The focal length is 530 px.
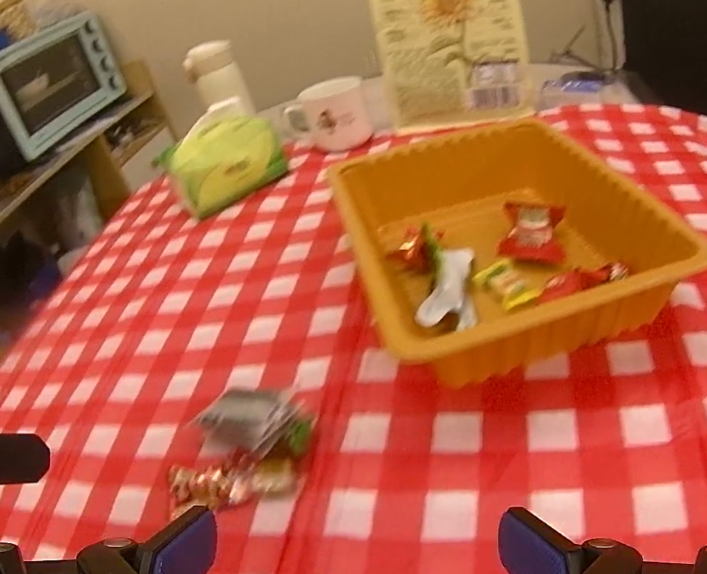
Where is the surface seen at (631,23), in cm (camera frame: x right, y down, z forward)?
(52.3, -53.7, 85.3)

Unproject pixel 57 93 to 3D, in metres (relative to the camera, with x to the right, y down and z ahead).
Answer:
(-0.777, -0.552, 1.222)

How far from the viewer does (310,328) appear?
0.417 meters

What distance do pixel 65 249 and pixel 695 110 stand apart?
160.1cm

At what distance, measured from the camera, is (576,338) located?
0.319 meters

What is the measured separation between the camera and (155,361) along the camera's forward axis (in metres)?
0.441

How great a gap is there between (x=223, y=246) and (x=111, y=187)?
0.928m

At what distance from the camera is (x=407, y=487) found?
0.282 meters

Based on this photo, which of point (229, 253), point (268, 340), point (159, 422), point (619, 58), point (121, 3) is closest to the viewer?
point (159, 422)

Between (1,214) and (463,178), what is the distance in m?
0.936

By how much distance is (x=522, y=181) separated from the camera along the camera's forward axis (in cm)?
50.7

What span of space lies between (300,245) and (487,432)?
0.293 meters

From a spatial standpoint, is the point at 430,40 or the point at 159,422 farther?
the point at 430,40

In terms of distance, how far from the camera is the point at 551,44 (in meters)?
1.202

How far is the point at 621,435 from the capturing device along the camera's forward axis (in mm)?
271

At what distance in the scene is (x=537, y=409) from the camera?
30.2 centimetres

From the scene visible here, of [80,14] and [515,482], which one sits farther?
[80,14]

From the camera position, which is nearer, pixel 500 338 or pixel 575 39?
pixel 500 338

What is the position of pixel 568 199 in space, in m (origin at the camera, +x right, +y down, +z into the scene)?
(0.186, -0.082, 0.443)

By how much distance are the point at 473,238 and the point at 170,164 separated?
1.269 ft

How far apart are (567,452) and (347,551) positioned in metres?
0.134

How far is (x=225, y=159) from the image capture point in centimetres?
62.9

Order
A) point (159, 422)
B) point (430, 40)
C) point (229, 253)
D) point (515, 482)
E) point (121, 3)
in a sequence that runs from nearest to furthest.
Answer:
point (515, 482)
point (159, 422)
point (229, 253)
point (430, 40)
point (121, 3)
